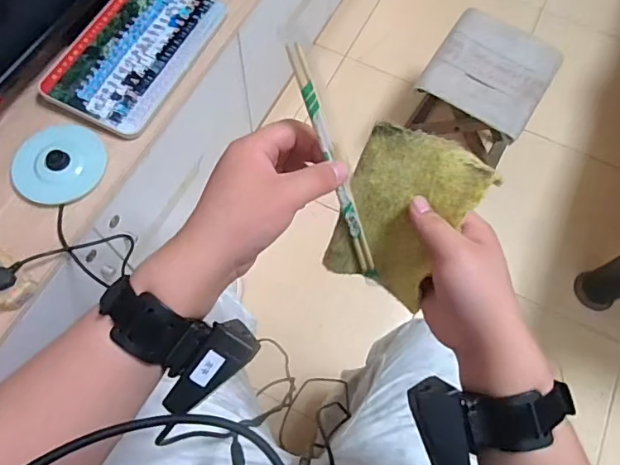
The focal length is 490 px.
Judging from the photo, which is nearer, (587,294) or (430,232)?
(430,232)

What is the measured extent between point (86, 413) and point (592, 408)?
1.29m

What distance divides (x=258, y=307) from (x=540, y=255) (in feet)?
2.58

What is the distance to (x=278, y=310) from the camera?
1.21 meters

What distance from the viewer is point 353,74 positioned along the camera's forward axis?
158.2 cm

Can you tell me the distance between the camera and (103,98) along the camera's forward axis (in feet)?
2.89

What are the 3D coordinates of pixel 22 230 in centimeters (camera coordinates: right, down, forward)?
(-46.6, -0.3, 80.1)

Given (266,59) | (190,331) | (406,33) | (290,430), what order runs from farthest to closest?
(406,33) > (266,59) > (290,430) > (190,331)

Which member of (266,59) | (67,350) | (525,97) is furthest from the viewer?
(266,59)

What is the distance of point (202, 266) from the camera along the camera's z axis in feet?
1.03

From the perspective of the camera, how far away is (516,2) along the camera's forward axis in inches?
71.38

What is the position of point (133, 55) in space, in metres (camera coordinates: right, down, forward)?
(-0.331, -0.334, 0.924)

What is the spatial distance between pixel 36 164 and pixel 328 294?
0.69 meters

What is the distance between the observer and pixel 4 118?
0.86 meters

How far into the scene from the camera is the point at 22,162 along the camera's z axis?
832 mm

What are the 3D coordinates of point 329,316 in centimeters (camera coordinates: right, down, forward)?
(4.7, 20.7, 120.1)

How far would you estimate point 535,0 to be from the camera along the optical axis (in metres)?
1.81

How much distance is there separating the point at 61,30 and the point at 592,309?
4.490 feet

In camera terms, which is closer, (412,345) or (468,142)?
(412,345)

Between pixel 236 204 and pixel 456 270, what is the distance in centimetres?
16.0

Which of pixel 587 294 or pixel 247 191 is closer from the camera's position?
pixel 247 191

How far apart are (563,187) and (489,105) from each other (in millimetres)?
388

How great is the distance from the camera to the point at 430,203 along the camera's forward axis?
0.37 meters
